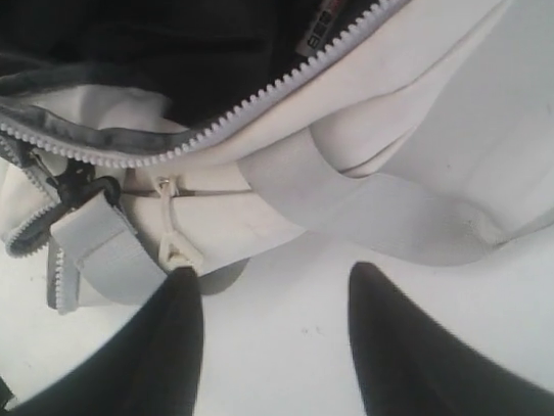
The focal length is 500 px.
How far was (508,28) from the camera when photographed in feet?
0.854

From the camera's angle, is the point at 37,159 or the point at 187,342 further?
the point at 37,159

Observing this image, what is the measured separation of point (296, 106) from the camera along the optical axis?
19.0 centimetres

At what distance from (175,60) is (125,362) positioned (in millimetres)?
191

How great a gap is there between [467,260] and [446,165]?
5.0 cm

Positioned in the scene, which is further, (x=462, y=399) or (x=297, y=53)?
(x=297, y=53)

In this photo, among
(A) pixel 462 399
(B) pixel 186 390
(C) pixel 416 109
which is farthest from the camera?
(C) pixel 416 109

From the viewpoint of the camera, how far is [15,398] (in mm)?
378

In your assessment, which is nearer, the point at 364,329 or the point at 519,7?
the point at 364,329

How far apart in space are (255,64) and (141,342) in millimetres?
182

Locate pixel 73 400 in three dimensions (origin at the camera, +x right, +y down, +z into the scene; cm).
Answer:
(-2.8, 2.6, 7.0)

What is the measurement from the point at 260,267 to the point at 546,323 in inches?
5.94

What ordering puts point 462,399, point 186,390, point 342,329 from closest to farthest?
point 462,399, point 186,390, point 342,329

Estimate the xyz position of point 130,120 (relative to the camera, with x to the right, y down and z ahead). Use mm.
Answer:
(-64, -38, 217)

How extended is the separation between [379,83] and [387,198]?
78mm

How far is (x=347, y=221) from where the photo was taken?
0.823ft

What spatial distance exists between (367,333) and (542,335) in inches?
7.48

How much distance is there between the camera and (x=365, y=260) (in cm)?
28.4

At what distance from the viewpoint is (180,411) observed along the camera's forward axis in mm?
99

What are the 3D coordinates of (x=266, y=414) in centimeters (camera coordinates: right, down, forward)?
(-0.6, 12.0, 30.2)

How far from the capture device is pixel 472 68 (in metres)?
0.266

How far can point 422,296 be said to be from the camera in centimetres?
27.2

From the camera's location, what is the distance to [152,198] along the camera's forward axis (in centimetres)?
27.6
